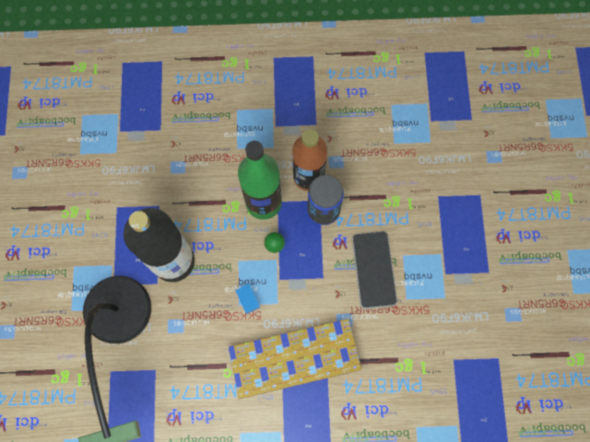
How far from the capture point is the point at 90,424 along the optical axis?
129.6cm

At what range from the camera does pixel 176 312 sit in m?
1.352

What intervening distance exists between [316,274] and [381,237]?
0.502ft

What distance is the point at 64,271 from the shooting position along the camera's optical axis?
4.516 feet

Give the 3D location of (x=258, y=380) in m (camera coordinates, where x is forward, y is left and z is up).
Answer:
(1.289, 0.069, -0.305)

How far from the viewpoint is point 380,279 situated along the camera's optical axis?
4.458 ft

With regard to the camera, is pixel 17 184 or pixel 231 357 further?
pixel 17 184

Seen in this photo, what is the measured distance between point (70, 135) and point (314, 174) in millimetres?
547

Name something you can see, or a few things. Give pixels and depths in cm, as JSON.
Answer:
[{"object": "phone", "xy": [374, 270], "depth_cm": 136.4}, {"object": "box", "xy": [294, 358], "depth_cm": 130.0}]

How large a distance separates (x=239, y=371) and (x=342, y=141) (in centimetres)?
52.7

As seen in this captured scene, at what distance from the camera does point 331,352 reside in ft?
4.274

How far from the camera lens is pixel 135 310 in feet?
4.382

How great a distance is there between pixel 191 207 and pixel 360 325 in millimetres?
425

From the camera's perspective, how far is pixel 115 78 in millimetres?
1492

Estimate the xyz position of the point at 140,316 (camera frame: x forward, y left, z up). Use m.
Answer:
(1.333, 0.304, -0.188)

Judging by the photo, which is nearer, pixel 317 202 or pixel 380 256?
pixel 317 202

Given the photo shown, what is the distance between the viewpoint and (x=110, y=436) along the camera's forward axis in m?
1.037

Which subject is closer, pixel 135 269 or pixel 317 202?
pixel 317 202
